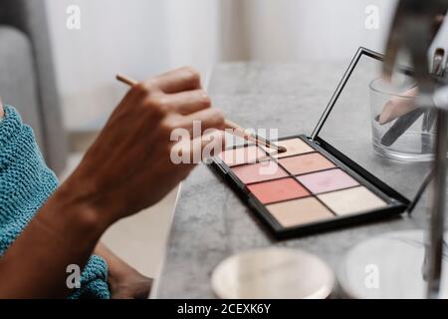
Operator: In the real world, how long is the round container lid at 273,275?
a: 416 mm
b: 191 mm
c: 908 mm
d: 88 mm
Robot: d
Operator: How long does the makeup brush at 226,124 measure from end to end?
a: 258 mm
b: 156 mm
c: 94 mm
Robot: b
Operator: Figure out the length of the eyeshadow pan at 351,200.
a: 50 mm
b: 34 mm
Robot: a
